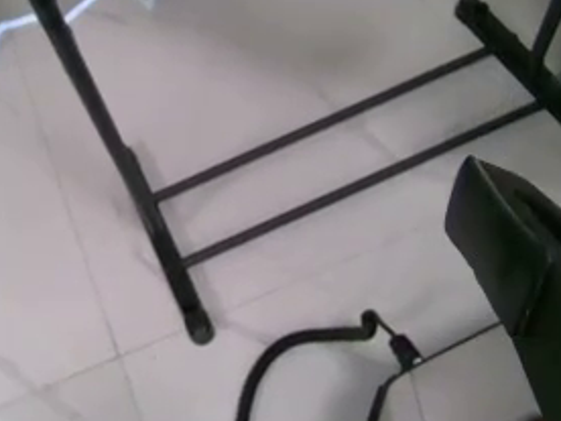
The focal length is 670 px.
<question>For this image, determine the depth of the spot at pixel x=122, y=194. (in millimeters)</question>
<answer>1201</answer>
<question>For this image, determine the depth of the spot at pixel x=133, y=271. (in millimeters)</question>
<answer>1129</answer>
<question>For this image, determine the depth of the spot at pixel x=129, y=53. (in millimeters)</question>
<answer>1361</answer>
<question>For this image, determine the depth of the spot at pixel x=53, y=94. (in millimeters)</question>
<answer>1317</answer>
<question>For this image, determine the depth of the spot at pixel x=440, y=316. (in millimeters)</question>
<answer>1085</answer>
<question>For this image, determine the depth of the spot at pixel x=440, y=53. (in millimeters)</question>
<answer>1321</answer>
